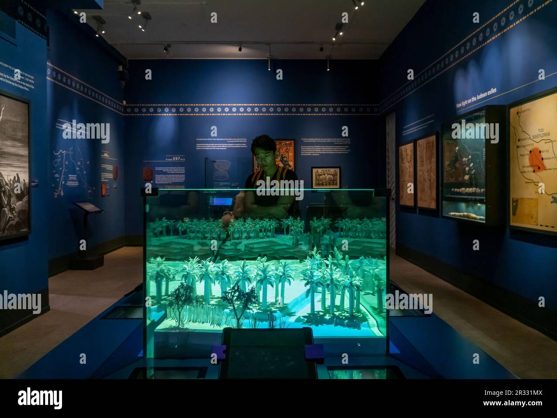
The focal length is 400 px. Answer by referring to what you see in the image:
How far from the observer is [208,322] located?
1910mm

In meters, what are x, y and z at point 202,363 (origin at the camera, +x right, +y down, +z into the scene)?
(-0.35, 0.71, 1.84)

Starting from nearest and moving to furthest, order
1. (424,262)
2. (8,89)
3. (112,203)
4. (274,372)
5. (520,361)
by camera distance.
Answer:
(274,372)
(520,361)
(8,89)
(424,262)
(112,203)

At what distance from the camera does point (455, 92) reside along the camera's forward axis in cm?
530

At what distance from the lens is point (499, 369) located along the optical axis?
1915 millimetres

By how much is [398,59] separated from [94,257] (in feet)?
21.8

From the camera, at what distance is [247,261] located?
6.25ft

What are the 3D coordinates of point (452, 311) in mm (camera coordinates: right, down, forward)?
(1836, 1074, 4212)

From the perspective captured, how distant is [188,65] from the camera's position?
902 cm

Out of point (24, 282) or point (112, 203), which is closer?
point (24, 282)

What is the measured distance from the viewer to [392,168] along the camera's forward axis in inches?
348

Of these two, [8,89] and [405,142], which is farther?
[405,142]

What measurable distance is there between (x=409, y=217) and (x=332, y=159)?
102 inches

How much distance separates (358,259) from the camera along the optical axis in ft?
6.29

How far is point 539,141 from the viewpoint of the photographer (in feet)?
11.6

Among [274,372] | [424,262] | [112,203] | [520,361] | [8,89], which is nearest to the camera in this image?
[274,372]

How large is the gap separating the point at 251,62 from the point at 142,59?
2.49 metres

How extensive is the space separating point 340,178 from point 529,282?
5.70 m

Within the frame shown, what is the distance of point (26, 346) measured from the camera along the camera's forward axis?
3.27 metres

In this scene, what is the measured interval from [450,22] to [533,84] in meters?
2.23

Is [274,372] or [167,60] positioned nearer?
[274,372]

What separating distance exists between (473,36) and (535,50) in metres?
1.35

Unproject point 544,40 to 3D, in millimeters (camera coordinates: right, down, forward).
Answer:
(2328, -1476, 3503)
